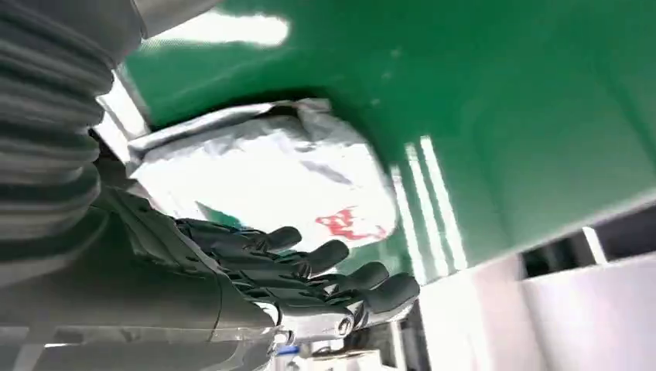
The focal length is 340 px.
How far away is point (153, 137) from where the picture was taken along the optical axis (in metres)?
0.284

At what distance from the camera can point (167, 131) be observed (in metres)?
0.278

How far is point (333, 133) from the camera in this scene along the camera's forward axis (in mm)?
250

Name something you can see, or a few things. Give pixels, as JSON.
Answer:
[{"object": "parcel", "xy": [262, 170]}]
